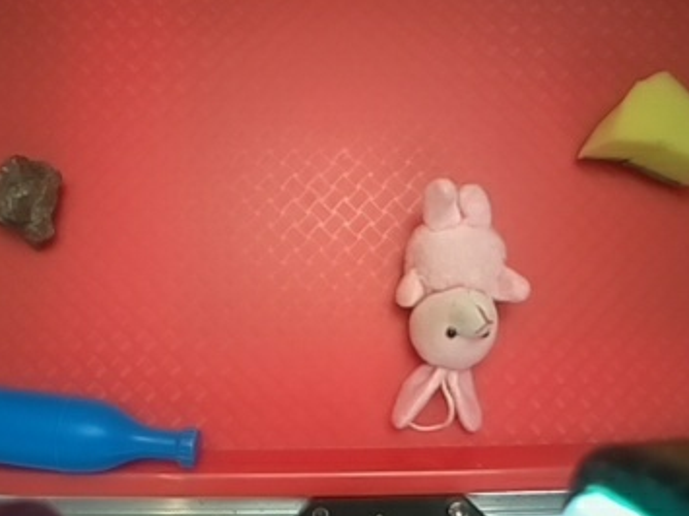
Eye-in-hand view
the red tray located at (328, 72) range from camera: 12 inches
the spot at pixel (460, 324) range from camera: 11 inches
the blue bottle located at (66, 431) range from camera: 10 inches
